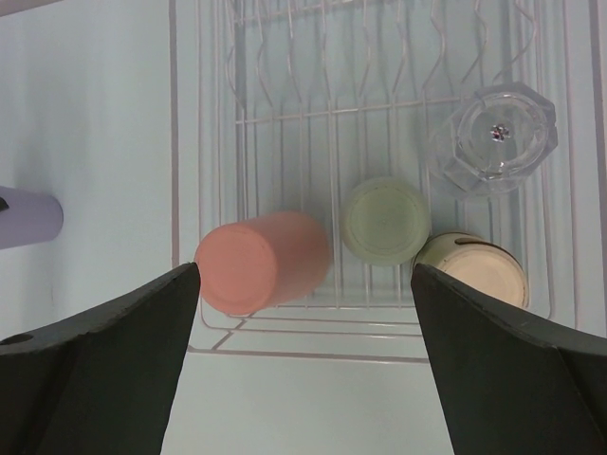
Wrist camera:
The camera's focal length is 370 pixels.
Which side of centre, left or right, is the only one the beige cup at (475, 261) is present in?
Right
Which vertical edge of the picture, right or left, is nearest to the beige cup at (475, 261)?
Right
